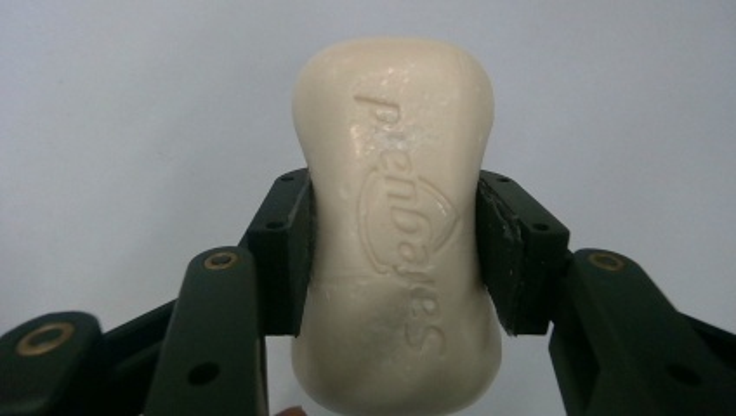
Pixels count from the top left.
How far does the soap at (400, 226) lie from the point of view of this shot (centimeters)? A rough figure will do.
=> 9 centimeters
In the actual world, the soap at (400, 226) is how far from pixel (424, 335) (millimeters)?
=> 25 millimeters
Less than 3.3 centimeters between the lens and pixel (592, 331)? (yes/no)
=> no
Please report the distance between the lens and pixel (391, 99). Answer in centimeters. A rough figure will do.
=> 9 centimeters
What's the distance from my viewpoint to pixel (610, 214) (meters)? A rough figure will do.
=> 0.18 meters
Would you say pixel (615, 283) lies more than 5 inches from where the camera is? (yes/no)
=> no
